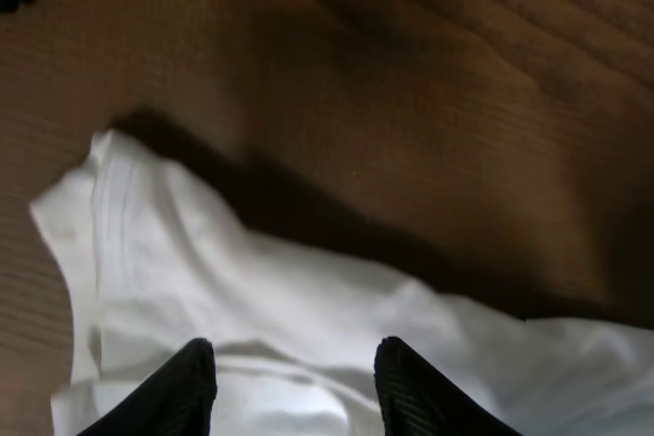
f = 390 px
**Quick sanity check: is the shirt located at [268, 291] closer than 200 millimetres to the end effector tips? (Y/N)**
Y

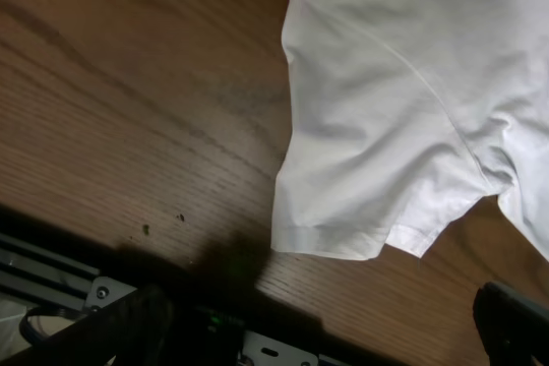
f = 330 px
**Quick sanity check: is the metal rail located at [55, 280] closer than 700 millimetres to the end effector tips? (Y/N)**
Y

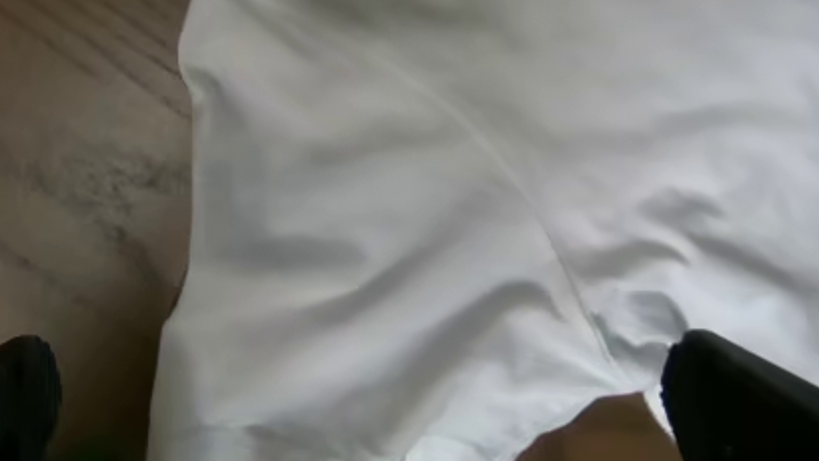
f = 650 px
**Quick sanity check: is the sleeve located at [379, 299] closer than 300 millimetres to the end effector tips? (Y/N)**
Y

